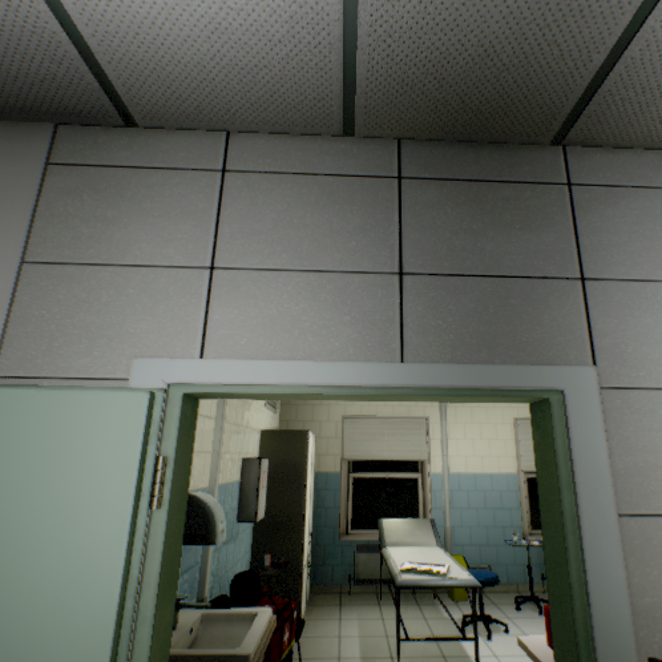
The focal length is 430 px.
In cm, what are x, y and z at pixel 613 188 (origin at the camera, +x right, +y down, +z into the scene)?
(136, -69, 194)

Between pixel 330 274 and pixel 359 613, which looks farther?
pixel 359 613

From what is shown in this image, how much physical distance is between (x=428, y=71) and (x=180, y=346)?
1480 mm

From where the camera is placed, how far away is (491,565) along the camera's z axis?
5921 mm

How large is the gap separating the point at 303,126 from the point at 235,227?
57cm

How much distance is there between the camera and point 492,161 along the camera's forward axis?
1995 millimetres

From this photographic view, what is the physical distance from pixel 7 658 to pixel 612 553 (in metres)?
2.02

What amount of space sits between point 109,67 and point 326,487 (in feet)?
18.8

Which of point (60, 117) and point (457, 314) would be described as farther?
point (60, 117)

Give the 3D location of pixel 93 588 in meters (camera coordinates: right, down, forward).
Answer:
(-0.76, 0.83, 1.44)

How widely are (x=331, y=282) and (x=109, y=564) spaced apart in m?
1.28

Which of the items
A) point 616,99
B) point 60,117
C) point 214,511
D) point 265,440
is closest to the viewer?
point 616,99

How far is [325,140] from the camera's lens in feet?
6.73

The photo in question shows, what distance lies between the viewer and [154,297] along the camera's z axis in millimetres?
1849

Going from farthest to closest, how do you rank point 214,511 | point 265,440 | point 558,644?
point 265,440 → point 214,511 → point 558,644

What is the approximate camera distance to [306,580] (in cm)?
503

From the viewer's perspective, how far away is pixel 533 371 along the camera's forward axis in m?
1.67

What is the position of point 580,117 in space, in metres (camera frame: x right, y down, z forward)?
(1.12, -0.95, 1.82)

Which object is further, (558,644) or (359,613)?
(359,613)

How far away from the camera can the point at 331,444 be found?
6491 mm

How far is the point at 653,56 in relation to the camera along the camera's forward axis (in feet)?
4.97

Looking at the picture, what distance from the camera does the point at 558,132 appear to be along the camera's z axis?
75.8 inches

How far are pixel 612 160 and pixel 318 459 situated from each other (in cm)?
547
